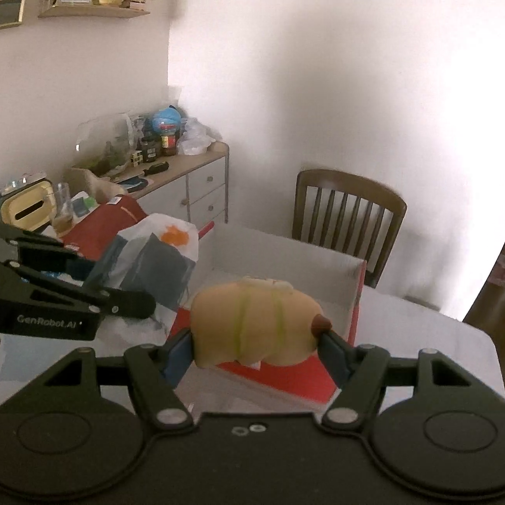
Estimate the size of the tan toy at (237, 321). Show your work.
Actual size: about 5.6 cm
Opposite edges: (190, 323), (314, 320)
Size in the image = sqrt((314 - 190)^2 + (323 - 320)^2) = 124 px
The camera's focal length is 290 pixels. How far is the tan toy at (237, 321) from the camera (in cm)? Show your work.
Distance from the camera = focal length * actual size / size in the image = 290 * 5.6 / 124 = 13.1 cm
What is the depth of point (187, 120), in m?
1.143
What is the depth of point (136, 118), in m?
1.000
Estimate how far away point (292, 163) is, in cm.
112.5
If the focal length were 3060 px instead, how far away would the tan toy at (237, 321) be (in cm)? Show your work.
Distance from the camera = focal length * actual size / size in the image = 3060 * 5.6 / 124 = 138.2 cm
